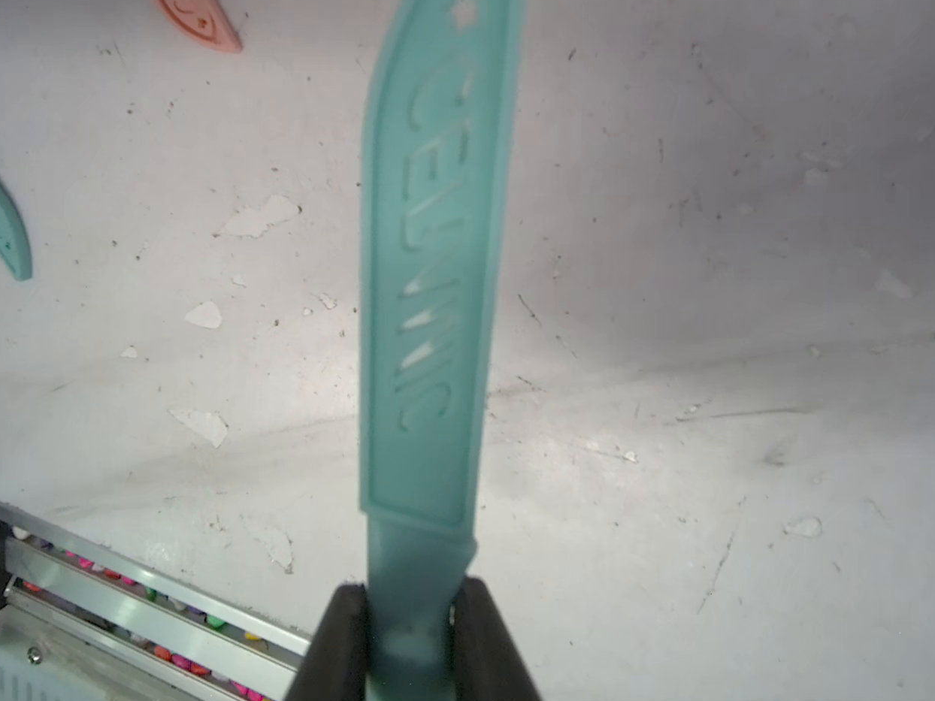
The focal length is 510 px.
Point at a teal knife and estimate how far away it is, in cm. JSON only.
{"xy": [441, 92], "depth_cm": 7.4}
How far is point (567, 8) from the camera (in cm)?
15.5
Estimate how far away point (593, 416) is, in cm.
17.3
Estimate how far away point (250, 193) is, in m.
0.20
